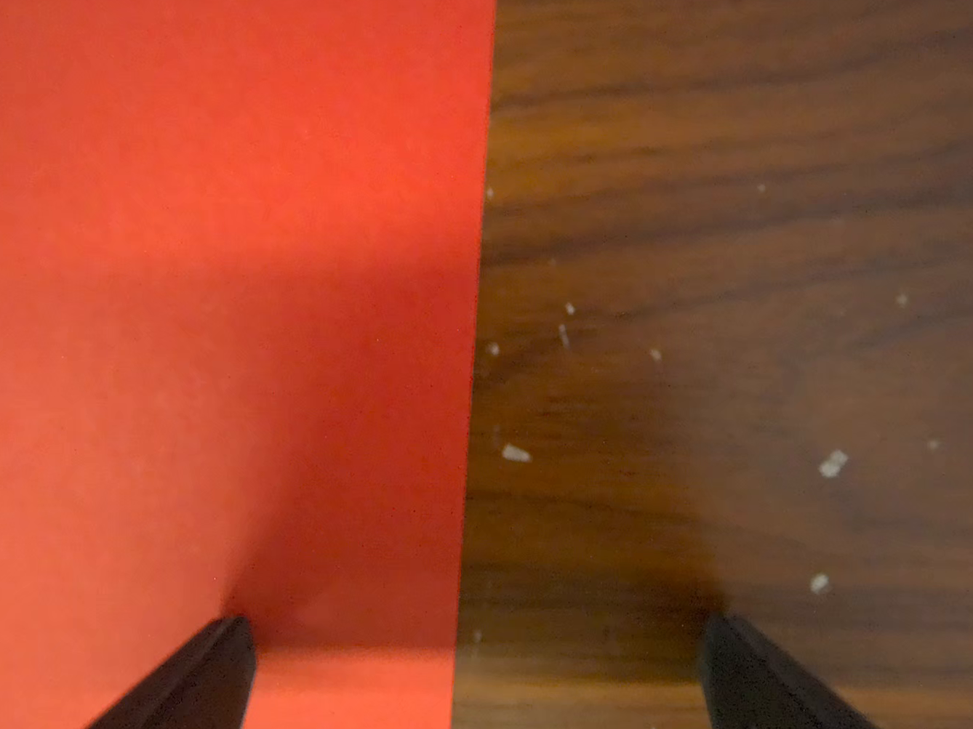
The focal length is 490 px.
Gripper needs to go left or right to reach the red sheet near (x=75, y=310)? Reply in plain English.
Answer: To bring the tool in line with the red sheet near (x=75, y=310), nudge it left.
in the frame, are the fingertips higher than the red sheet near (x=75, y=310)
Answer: No.
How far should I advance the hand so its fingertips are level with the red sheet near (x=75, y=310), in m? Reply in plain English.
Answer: Along where the gripper points, the separation between its tips and the red sheet near (x=75, y=310) is 0.010 m.
